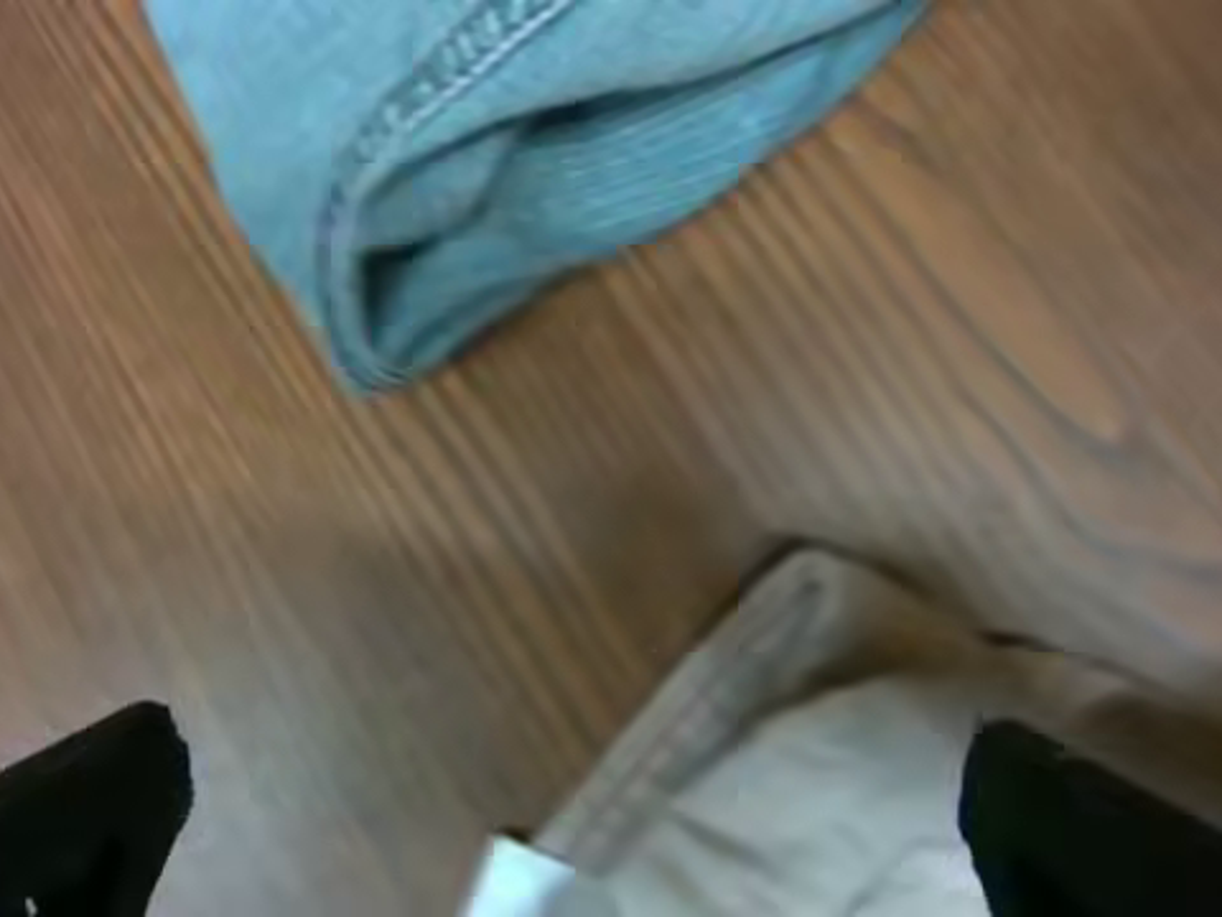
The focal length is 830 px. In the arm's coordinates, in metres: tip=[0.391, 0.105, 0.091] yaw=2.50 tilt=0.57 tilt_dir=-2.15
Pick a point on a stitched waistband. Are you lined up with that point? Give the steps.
Stitched waistband: pixel (691, 701)
Where the gripper would land: (591, 652)
Offset right in the image ≈ 0.023 m
Offset up in the image ≈ -0.011 m
Image right, in the arm's axes = (cos(yaw), sin(yaw)) = (cos(2.50), sin(2.50)) = (-0.801, 0.598)
Image up, in the arm's axes = (-sin(yaw), cos(yaw)) = (-0.598, -0.801)
Move = offset right × image right + offset up × image up = 0.023 × (-0.801, 0.598) + (-0.011) × (-0.598, -0.801) = (-0.012, 0.023) m
Target = tip + move = (0.391, 0.105) + (-0.012, 0.023) = (0.379, 0.128) m
Length of the move = √((-0.012)² + 0.023²) = 0.026 m
Lined up (within 0.02 m)? 0.026 ≥ 0.02, so no
